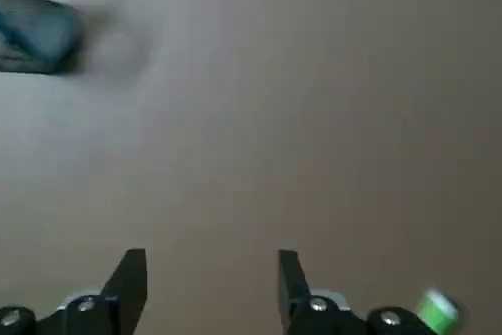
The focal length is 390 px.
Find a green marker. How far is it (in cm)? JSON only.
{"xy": [436, 311], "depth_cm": 31.7}
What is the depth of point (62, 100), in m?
0.42
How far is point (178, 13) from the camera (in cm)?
36.2
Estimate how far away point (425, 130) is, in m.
0.30
